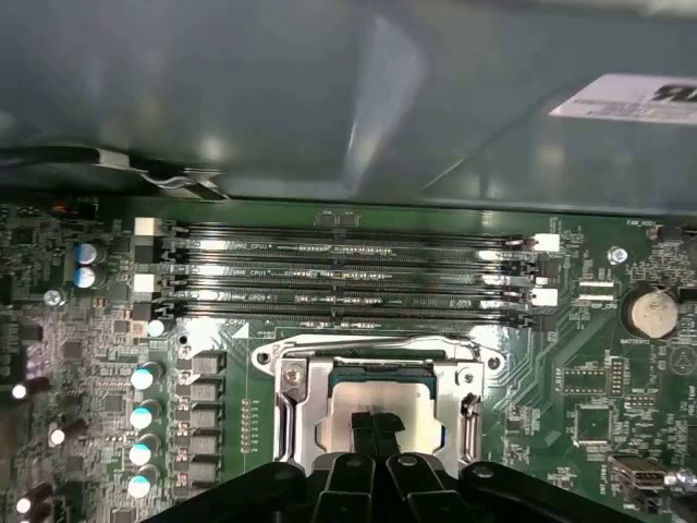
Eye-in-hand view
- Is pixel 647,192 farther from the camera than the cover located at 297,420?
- no
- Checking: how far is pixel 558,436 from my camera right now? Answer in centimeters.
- 18.1 cm
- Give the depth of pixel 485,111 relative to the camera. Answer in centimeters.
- 7.7 cm
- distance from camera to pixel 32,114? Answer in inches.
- 3.7 in
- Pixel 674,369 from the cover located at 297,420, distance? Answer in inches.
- 6.4 in
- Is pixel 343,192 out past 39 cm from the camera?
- no
